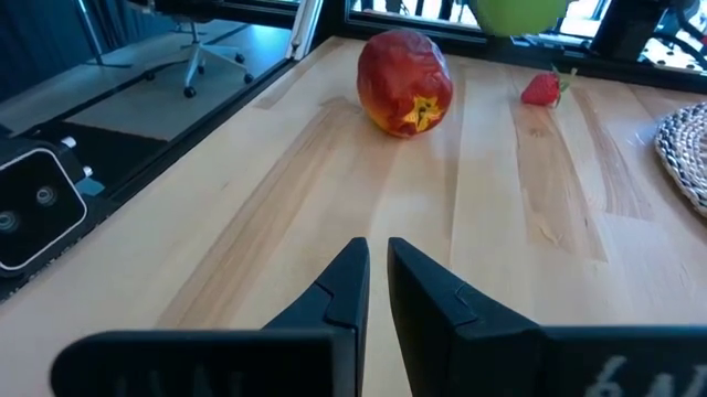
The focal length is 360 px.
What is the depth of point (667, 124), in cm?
31.7
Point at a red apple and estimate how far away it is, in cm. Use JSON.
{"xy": [403, 82], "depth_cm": 25.8}
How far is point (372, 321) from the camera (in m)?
0.16
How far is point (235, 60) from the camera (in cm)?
236.1
